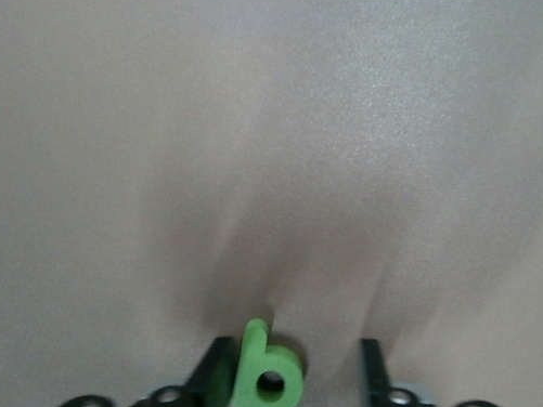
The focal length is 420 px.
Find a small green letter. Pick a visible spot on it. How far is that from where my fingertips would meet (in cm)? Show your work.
Where the fingertips would meet: pixel (297, 373), depth ≈ 16.4 cm
Small green letter: pixel (273, 396), depth ≈ 15.1 cm
Forward = object depth - fingertip depth = 15.1 - 16.4 = -1.3 cm
Right of the fingertips ≈ -0.8 cm
Down from the fingertips ≈ 0.4 cm
Straight-line distance = √(forward² + right² + down²) = √((-1.3)² + (-0.8)² + 0.4²) = 1.6 cm
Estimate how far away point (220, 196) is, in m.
0.153
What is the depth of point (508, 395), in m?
0.162
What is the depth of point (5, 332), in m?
0.155
